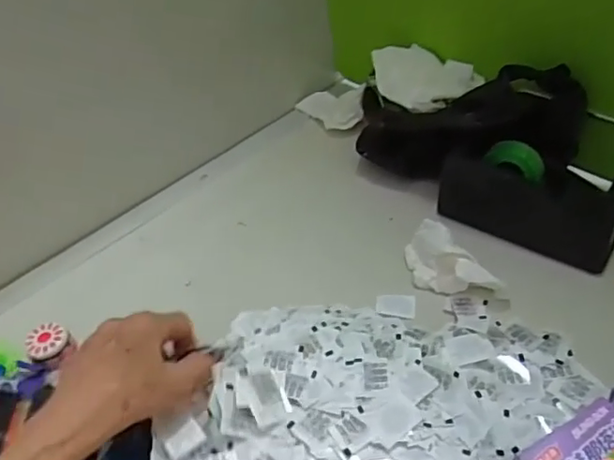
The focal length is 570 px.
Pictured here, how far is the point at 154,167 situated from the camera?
60.9 centimetres

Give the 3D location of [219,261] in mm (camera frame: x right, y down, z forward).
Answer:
(-80, 29, 526)

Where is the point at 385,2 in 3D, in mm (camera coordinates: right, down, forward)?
(102, -294, 730)

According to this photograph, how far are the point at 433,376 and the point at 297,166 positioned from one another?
292 millimetres

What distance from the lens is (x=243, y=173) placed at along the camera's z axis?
615 millimetres

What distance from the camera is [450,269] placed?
45.3 centimetres

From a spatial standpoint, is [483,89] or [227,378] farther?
[483,89]

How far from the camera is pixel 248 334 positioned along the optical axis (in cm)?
43.8

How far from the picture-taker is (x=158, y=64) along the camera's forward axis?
61.2 centimetres

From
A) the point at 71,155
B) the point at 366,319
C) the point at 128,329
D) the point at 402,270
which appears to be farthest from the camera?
the point at 71,155

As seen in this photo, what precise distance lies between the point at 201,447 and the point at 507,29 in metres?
0.587

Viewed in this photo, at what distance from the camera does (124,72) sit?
60.0 centimetres

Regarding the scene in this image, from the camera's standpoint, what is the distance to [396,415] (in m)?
0.366

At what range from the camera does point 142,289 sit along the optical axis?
0.510 metres

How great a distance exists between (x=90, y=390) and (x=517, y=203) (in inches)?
14.52

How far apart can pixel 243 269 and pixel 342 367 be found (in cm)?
15.8

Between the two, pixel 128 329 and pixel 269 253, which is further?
pixel 269 253

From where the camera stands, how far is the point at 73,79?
0.578 meters

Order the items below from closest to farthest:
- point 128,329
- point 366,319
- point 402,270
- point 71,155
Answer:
1. point 128,329
2. point 366,319
3. point 402,270
4. point 71,155

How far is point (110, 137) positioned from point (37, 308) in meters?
0.190

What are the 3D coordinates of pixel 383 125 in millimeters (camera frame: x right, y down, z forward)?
(73, -100, 541)

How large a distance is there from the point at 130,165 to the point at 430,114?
31.1 cm
